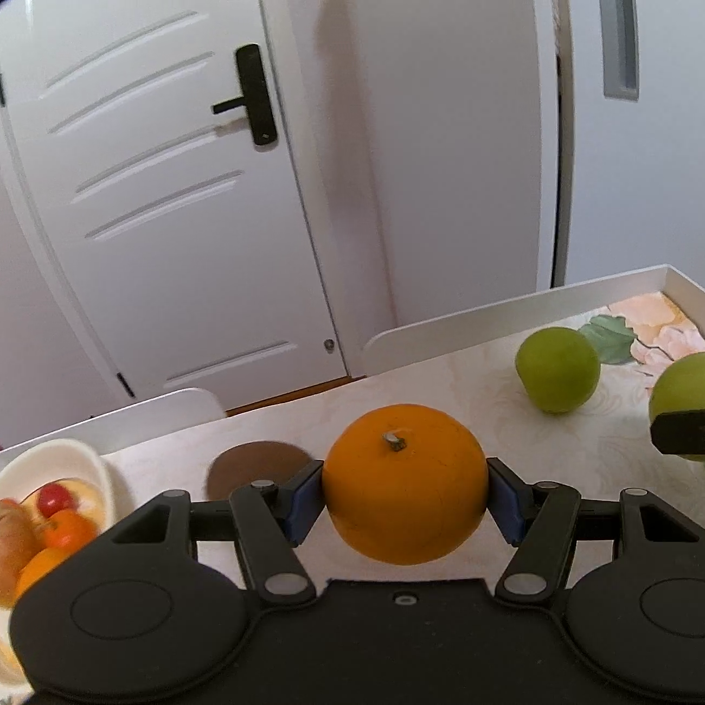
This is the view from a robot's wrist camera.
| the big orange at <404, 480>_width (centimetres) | 5 |
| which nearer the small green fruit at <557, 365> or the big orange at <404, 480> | big orange |
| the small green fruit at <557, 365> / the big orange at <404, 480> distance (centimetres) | 13 |
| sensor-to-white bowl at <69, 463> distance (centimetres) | 22 |
